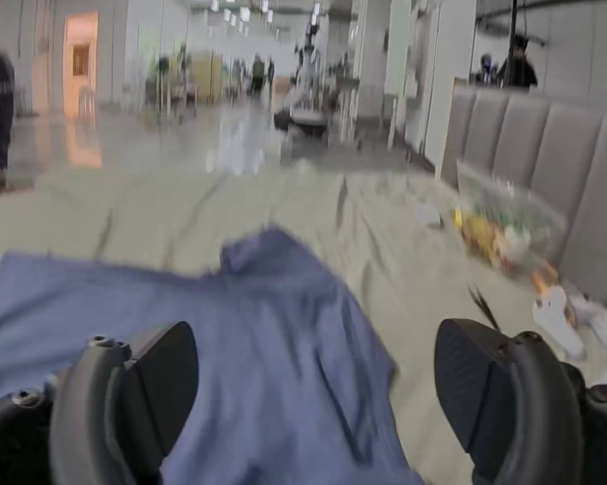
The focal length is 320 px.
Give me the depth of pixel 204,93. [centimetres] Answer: 641.8 centimetres
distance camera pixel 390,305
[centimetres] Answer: 48.3 centimetres
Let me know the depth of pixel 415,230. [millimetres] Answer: 712 millimetres
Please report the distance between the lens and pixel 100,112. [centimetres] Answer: 549.1 centimetres
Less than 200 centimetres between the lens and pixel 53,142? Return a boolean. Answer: false
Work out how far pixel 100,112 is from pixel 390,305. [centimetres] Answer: 729.6 centimetres
